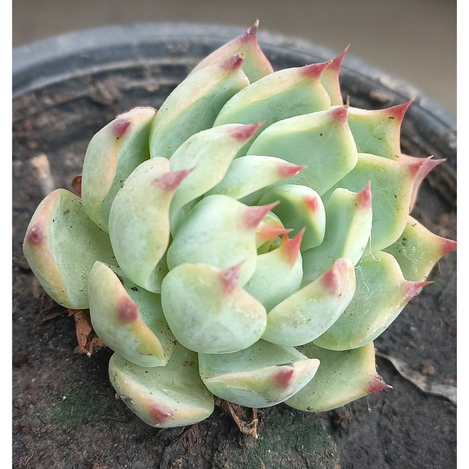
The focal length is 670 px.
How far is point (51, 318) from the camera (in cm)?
14.0
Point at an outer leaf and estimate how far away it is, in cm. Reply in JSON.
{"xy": [144, 221], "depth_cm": 10.6}
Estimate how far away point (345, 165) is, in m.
0.121
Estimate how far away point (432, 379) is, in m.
0.153
